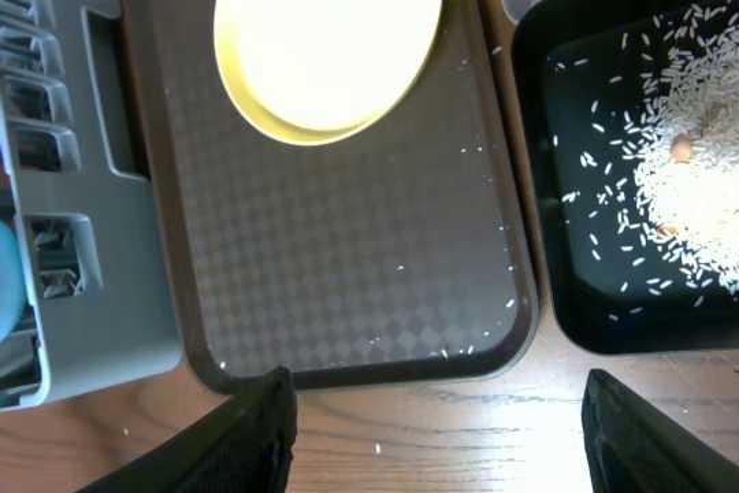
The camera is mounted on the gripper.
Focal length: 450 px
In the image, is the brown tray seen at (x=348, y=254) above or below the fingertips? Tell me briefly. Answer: The brown tray seen at (x=348, y=254) appears above the fingertips in the image.
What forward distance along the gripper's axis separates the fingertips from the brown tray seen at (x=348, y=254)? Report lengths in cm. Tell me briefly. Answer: 21.6 centimetres or so.
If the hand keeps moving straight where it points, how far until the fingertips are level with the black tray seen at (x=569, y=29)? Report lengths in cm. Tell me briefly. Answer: Still 20.4 centimetres.
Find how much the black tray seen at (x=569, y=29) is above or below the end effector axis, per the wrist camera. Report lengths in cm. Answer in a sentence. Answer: The black tray seen at (x=569, y=29) is 7.8 centimetres up.
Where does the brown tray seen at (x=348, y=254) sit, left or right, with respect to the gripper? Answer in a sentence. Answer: Pretty sure it's left.
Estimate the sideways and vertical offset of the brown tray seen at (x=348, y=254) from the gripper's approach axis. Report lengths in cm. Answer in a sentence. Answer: The alignment correction needed for the brown tray seen at (x=348, y=254) in the gripper's own frame is 6.3 centimetres left and 6.8 centimetres down.
